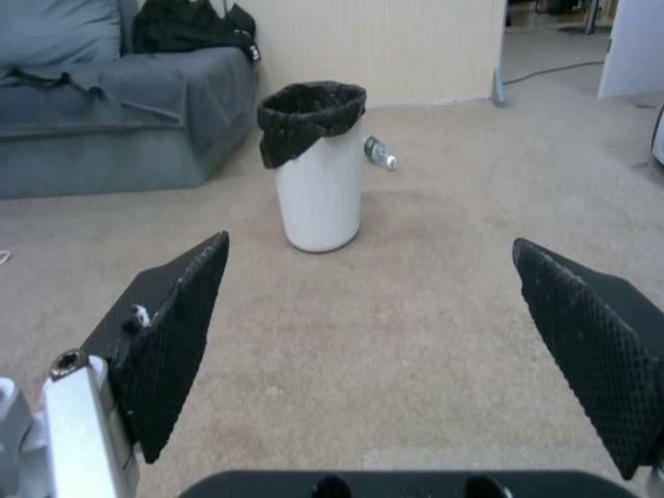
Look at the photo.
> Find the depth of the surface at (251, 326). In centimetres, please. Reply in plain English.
The surface at (251, 326) has a depth from the camera of 67.1 centimetres.
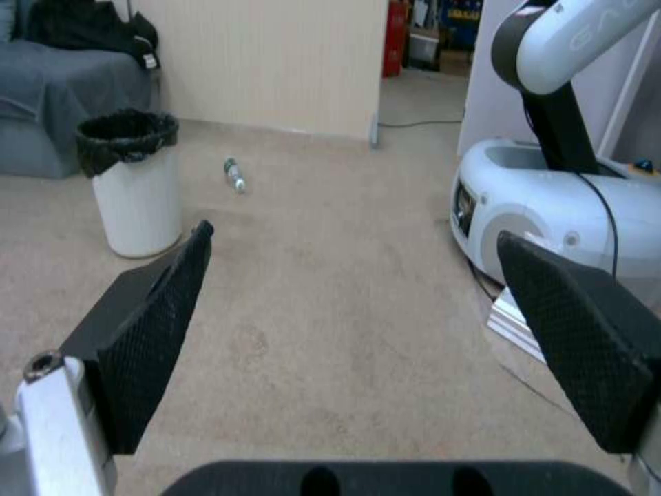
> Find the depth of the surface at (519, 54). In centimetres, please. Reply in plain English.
The surface at (519, 54) has a depth from the camera of 80.2 centimetres.
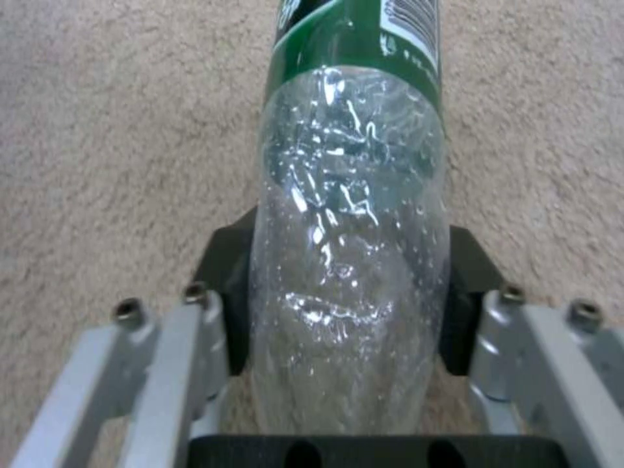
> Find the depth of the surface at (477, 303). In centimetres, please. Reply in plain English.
The surface at (477, 303) has a depth from the camera of 8.7 centimetres.
